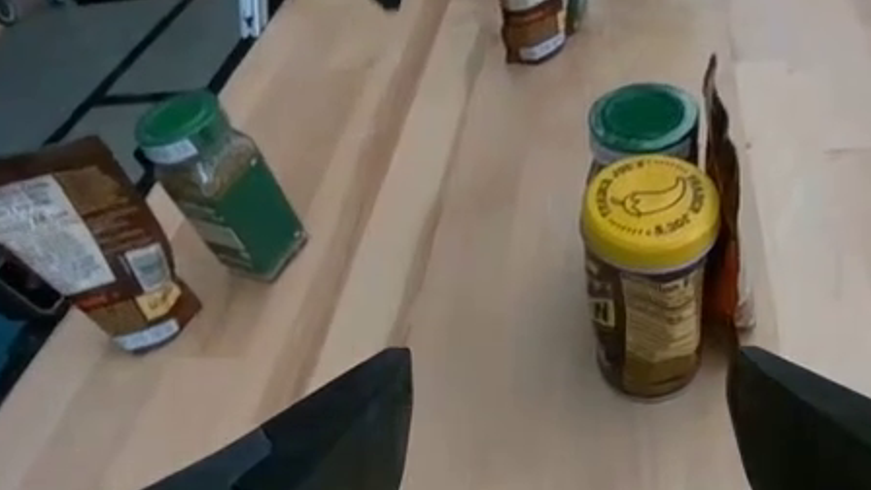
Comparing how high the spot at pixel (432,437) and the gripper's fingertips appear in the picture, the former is lower.
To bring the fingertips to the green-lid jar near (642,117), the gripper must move 4.2 cm to the right, 2.2 cm up and 16.3 cm forward.
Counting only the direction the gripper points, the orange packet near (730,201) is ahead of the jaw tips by 12.3 cm.
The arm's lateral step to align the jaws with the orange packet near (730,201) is 6.8 cm to the right.
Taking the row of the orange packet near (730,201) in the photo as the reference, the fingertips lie below it.
